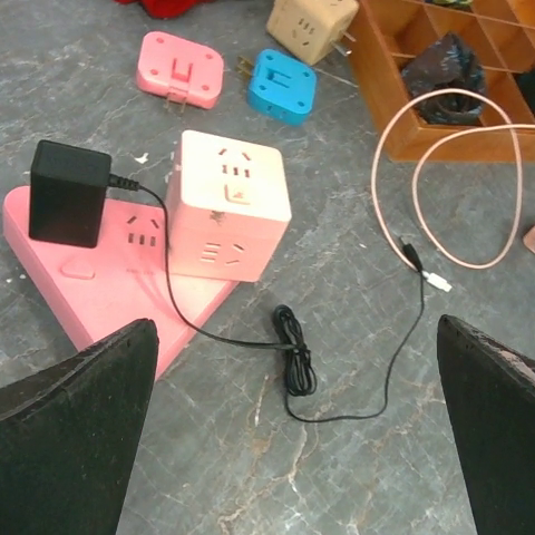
Seen from behind a backlit sign showing this photo, does the socket @ x=226, y=192 appear to the left or right of the black plug @ x=69, y=172?
Answer: left
If a robot that mixes up left and right were told to grab the one on the left in this view, which of the black plug @ x=69, y=172 or the socket @ x=226, y=192 would it grab?
Answer: the socket
